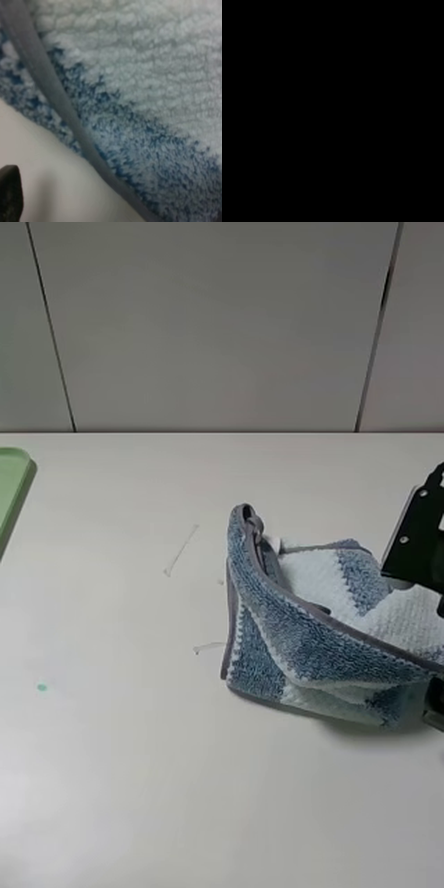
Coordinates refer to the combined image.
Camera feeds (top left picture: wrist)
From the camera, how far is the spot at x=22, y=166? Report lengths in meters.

0.144 m

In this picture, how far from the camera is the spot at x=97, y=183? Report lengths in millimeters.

151 mm

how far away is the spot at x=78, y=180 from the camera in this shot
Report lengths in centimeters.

14.9 cm

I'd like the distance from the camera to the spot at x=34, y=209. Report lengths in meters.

0.150 m

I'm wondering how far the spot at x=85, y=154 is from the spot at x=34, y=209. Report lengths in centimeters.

4.2 cm

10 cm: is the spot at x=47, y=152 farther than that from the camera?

Yes

